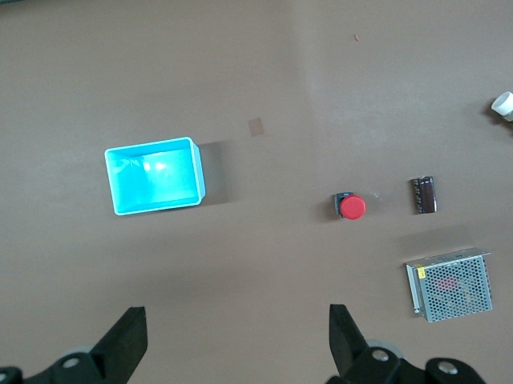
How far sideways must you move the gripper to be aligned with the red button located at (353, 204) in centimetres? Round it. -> 16 cm right
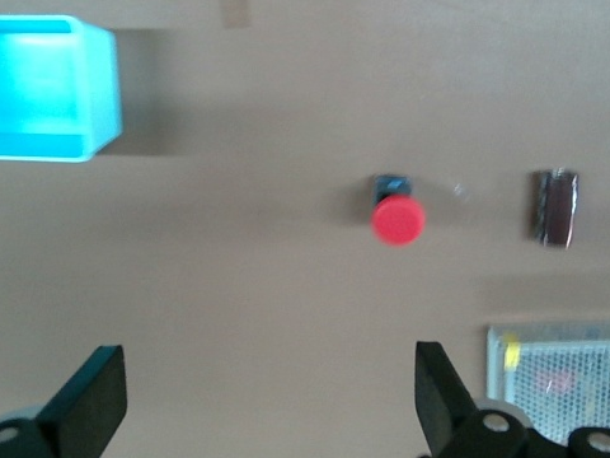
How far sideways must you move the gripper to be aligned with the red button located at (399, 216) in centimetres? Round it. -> 8 cm right
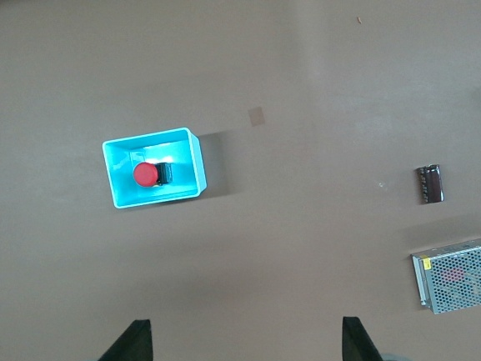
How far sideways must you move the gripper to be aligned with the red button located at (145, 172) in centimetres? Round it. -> 18 cm left
